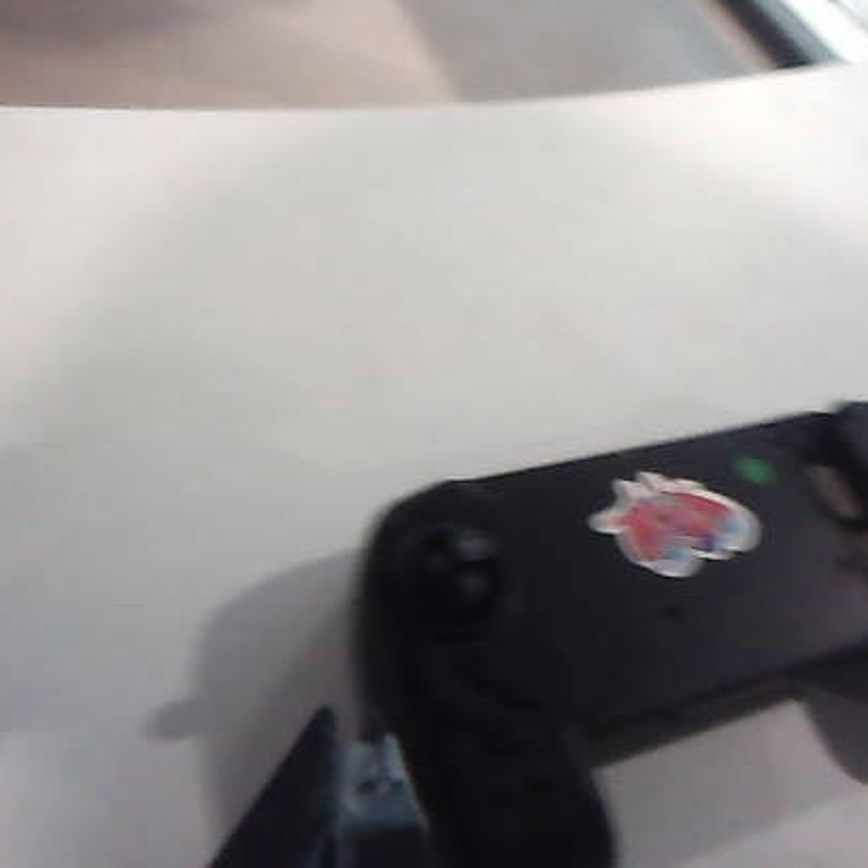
To bring the tool in line with the controller near (562, 613), nudge it right.
The along-axis distance from the fingertips to the controller near (562, 613) works out to 132 millimeters.
